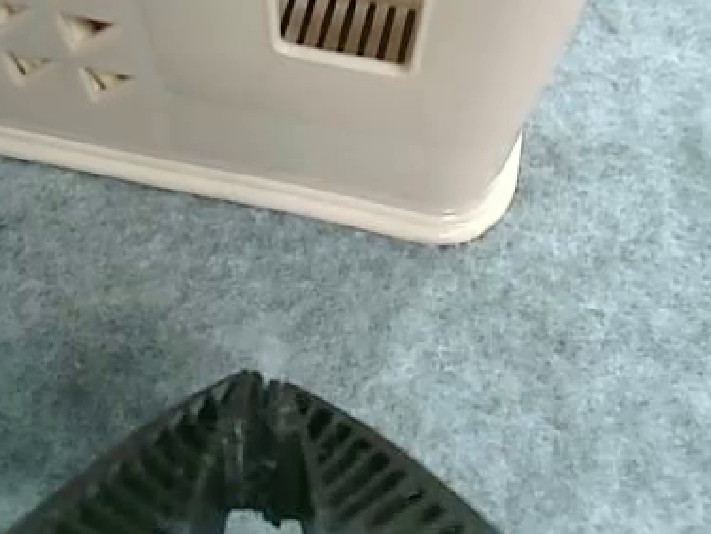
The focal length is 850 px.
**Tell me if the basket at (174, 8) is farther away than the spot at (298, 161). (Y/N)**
N

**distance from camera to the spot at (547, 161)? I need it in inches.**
Close to 7.8 in.

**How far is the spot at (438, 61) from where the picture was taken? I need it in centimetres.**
Roughly 13.3 cm from the viewpoint.

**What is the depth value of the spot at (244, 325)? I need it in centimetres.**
The depth is 17.7 cm.

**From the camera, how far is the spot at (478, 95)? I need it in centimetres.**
It's 14.1 cm away.

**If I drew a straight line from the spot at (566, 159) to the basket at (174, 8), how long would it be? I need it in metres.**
Around 0.103 m, point to point.

